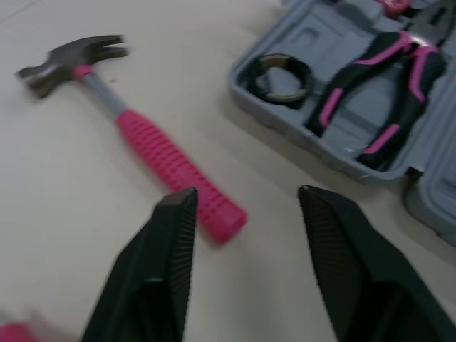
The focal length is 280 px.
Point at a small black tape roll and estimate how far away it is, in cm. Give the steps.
Pixel: (286, 62)
Endpoints: (247, 71), (311, 87)
Size in pixels = √((311 - 247)² + (87 - 71)²) = 66 px
Actual size ≈ 4.5 cm
Distance = focal length × actual size / size in pixels = 280 × 4.5 / 66 = 19.1 cm
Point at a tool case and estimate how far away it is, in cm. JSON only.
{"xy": [325, 33], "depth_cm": 20.6}
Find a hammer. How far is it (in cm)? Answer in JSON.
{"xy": [70, 62], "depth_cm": 20.7}
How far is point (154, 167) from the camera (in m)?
0.167
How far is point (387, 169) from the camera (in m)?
0.157
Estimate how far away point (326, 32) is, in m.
0.206
